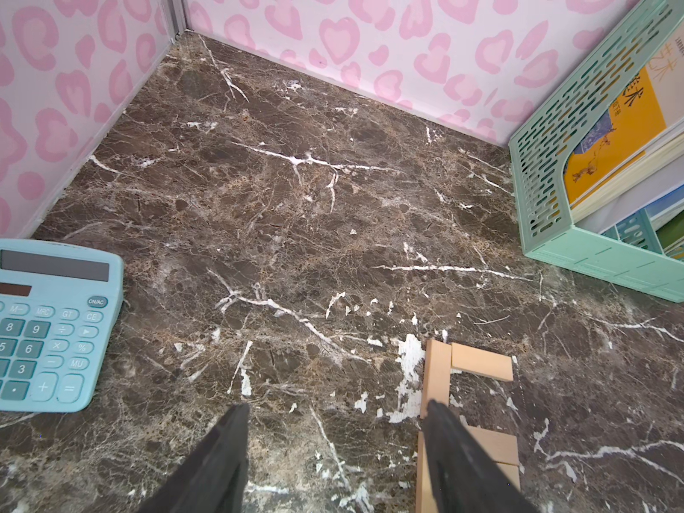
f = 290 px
Q1. Relative to my fingertips, how far to the side is the light blue calculator at (32, 344)?
A) right by 283 millimetres
B) left by 283 millimetres
A1. B

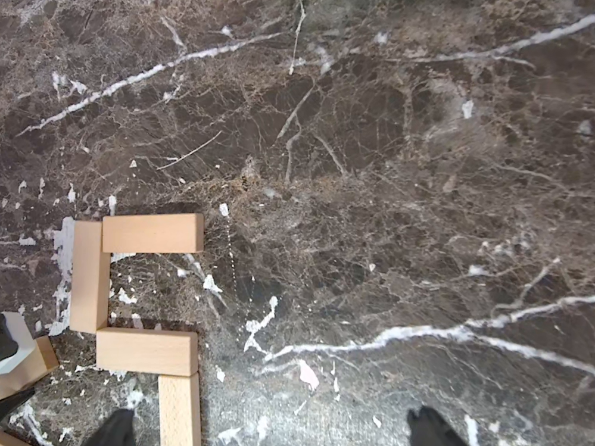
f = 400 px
Q2. Relative to my fingertips, how far to the side is the pale block at (130, 350)?
A) right by 118 millimetres
B) left by 118 millimetres
A2. B

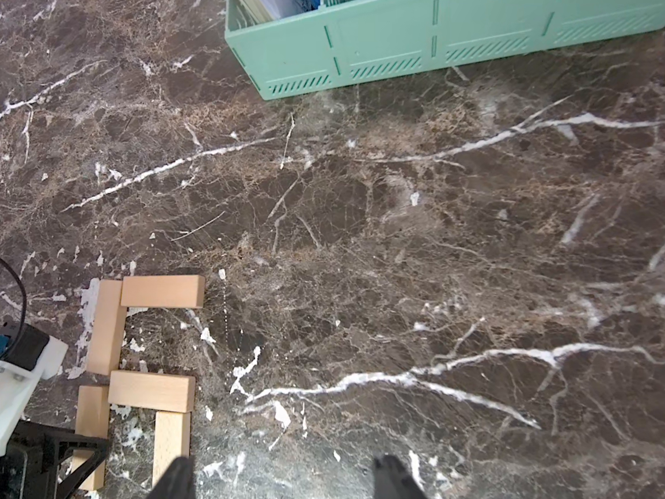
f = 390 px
Q3. Relative to my fingertips, how far to the side is the pale block at (145, 390)?
A) left by 133 millimetres
B) right by 133 millimetres
A3. A

